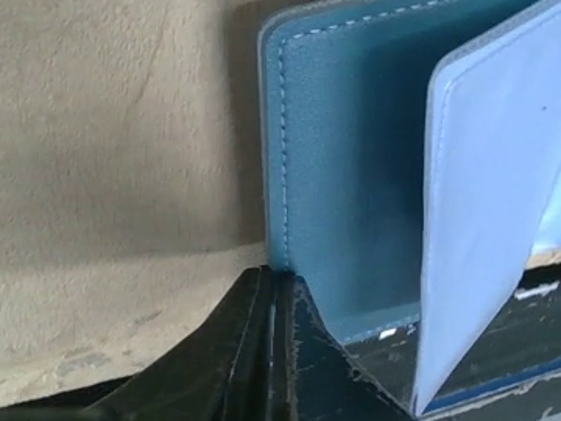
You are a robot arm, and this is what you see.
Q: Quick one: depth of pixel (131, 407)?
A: about 7.7 cm
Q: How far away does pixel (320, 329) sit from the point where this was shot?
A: about 10.7 cm
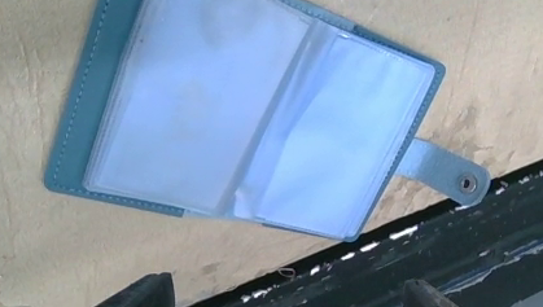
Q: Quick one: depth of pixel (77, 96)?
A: about 21.2 cm
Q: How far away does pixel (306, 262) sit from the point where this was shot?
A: about 30.0 cm
